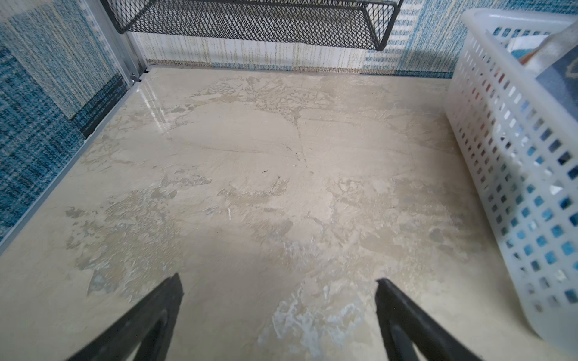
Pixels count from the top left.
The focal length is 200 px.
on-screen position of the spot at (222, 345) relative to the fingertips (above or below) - Below.
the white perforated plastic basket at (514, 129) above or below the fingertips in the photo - Above.
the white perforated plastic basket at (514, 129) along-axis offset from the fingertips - 10 cm.
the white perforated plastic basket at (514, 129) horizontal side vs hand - Right.
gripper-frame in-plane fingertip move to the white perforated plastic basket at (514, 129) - Right 19 cm, up 4 cm.
